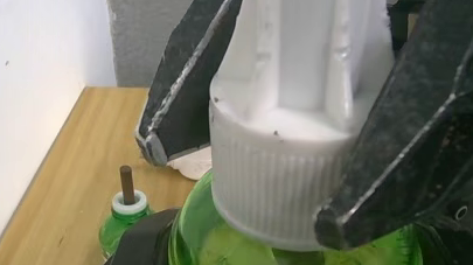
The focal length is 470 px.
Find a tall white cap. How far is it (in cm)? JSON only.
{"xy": [299, 79], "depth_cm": 5.5}
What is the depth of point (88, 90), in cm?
57.0
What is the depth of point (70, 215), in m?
0.370
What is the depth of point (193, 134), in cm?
7.3
